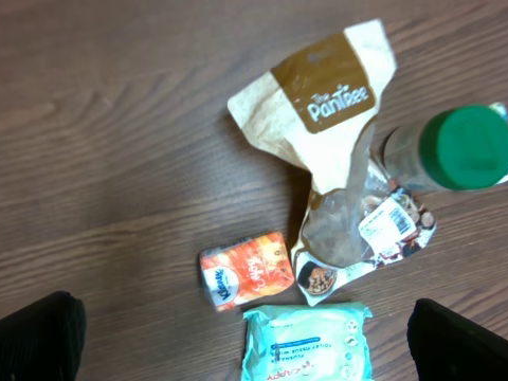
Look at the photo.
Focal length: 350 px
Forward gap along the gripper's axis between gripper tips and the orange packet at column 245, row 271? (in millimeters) The orange packet at column 245, row 271: 169 mm.
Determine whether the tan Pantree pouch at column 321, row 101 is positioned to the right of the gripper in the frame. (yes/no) yes
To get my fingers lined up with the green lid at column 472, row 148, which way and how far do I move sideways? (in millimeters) That's 176 mm to the right.
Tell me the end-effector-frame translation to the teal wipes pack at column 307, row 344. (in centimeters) The fingertips will meet the teal wipes pack at column 307, row 344 after a gripper-frame move of 5.8 cm to the right, 18.8 cm down and 14.6 cm forward.
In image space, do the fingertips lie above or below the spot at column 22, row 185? The fingertips appear below the spot at column 22, row 185 in the photo.
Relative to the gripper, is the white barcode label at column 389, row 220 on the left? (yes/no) no
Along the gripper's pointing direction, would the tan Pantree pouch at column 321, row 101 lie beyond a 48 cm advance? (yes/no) no
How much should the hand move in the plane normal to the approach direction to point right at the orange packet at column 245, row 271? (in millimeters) To center the orange packet at column 245, row 271 on the tool axis, the gripper moves 2 mm to the right and 123 mm down.
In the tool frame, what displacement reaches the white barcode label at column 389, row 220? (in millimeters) Move the gripper 134 mm to the right, 90 mm down and 200 mm forward.
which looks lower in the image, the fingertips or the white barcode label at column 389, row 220 In the image, the fingertips appear lower than the white barcode label at column 389, row 220.
